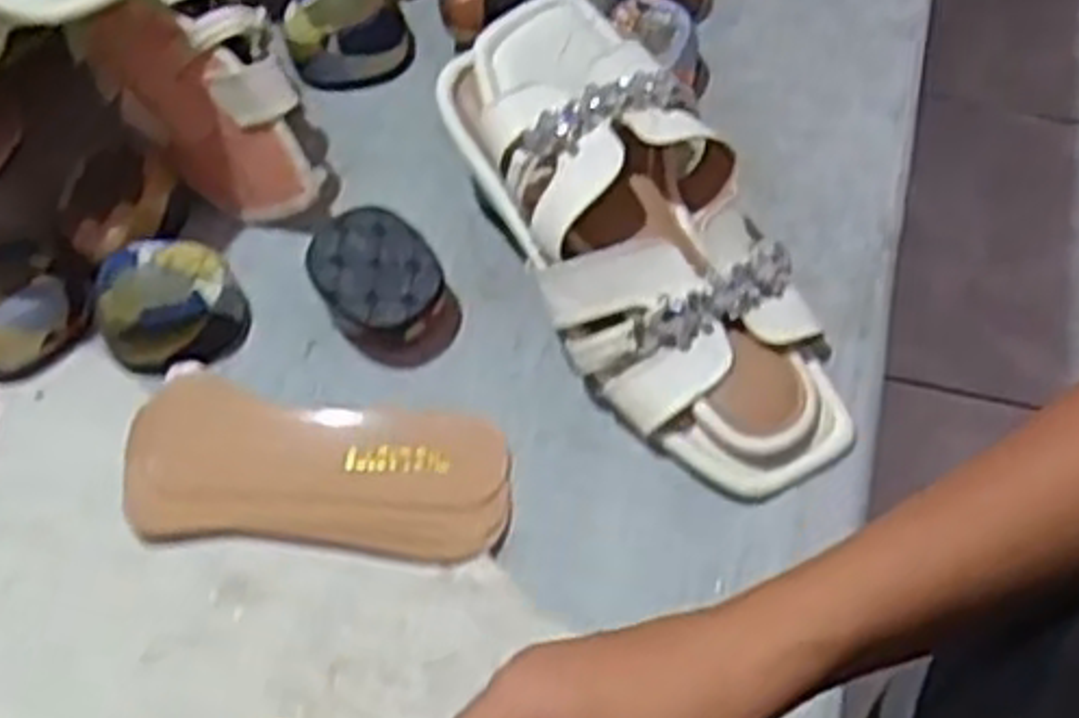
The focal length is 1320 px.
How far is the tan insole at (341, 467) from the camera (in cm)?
55.0
